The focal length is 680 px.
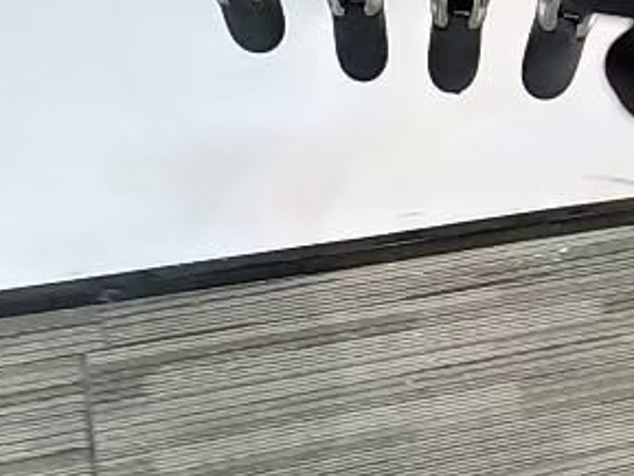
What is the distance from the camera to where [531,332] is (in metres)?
0.546

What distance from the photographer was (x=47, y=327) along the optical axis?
54.8 centimetres

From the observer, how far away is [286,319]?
0.549 m

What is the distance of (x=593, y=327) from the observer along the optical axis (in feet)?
1.793

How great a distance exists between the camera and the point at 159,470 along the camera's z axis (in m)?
0.529

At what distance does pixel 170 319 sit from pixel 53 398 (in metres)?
0.099

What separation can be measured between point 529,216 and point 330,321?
179mm

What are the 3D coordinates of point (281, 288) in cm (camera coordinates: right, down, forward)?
(-2.7, 4.0, 55.4)

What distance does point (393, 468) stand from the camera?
528 mm

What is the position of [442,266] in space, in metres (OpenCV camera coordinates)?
(0.103, 0.023, 0.554)

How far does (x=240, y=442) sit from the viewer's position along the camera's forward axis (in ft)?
1.748

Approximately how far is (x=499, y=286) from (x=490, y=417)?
0.106m

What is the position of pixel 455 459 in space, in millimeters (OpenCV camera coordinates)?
(109, 175, 529)

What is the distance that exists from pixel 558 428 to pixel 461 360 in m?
0.095

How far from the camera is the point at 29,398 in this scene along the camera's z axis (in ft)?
1.769

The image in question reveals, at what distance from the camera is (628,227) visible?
0.560 m
